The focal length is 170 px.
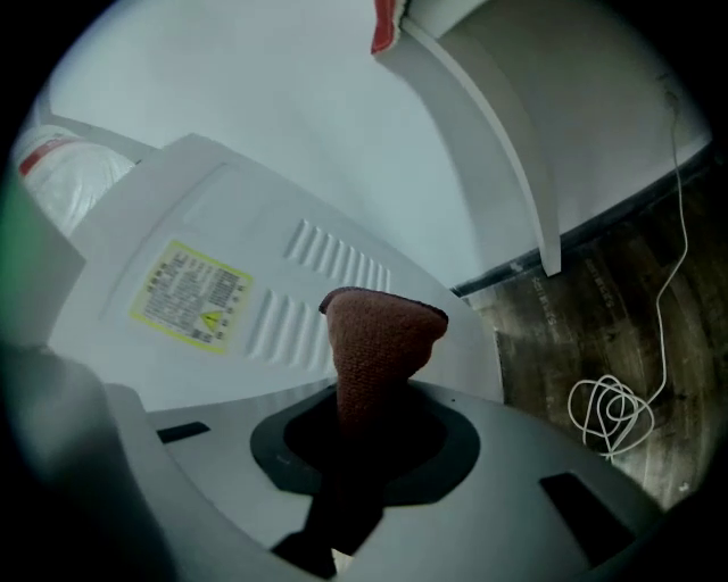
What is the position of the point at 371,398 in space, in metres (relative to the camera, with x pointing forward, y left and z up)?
(0.076, -0.002, -0.052)

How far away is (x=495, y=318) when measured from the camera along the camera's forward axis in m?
0.542

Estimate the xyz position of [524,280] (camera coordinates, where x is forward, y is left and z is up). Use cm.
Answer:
(48.8, -57.3, 4.2)

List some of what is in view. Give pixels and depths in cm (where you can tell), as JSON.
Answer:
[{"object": "cloth", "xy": [380, 330], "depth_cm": 8.3}, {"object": "water dispenser", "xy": [215, 227]}, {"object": "yellow label", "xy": [191, 296]}]

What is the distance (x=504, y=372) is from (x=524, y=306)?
0.235 meters

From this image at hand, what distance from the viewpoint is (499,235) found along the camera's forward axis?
415mm

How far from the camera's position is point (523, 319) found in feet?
1.489

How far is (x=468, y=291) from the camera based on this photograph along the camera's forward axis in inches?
25.63

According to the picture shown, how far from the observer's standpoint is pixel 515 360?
0.430 metres

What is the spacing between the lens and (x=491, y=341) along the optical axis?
461mm

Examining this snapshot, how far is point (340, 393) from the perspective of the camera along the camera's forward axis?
7.8 centimetres

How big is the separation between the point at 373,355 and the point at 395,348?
0.036ft

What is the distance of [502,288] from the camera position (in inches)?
21.82

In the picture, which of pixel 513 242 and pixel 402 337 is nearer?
pixel 402 337

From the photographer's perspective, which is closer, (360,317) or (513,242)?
(360,317)

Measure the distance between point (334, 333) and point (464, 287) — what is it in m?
0.686

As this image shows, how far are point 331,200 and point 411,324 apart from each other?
484 mm
